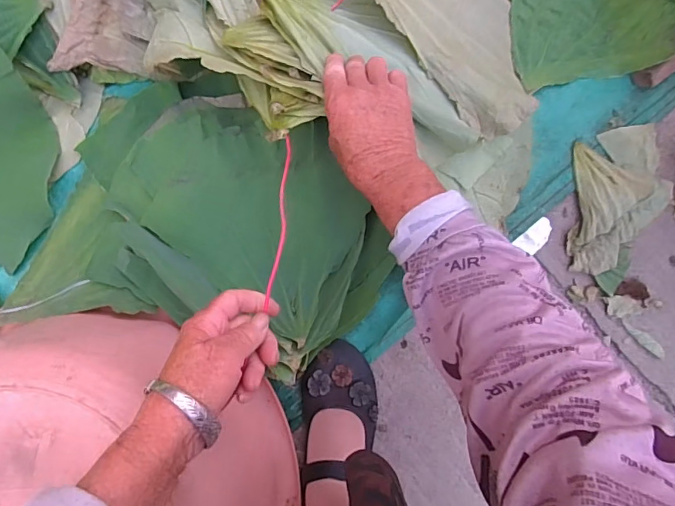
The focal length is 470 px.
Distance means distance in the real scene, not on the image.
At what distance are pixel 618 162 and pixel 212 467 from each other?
588 millimetres

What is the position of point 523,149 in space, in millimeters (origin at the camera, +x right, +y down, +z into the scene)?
(235, -134, 609)

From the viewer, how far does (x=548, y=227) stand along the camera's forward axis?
0.600 metres

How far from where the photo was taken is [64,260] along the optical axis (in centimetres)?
54.9

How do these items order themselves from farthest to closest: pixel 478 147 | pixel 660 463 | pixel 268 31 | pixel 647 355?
pixel 647 355
pixel 478 147
pixel 268 31
pixel 660 463

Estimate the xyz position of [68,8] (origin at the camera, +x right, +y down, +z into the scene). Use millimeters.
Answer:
(-339, -308, 549)

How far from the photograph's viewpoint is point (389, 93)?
1.304 ft

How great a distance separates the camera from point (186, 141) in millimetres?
546

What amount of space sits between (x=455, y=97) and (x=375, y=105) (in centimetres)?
14.2

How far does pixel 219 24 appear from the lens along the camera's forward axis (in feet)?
1.586

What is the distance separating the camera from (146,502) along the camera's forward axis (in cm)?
28.9

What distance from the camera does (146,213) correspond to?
538 mm

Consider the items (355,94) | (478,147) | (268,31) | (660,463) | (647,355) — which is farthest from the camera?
(647,355)

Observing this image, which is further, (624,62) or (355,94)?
(624,62)

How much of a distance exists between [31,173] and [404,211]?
471 millimetres

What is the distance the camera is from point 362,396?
550 mm

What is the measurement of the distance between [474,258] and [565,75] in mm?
410

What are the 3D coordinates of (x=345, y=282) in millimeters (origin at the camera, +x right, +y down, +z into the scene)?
(7, 31, 525)

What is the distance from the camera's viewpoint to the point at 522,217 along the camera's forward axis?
0.600m

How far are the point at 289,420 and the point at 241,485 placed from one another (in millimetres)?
129

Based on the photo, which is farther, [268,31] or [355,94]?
[268,31]

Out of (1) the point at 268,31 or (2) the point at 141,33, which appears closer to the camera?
(1) the point at 268,31
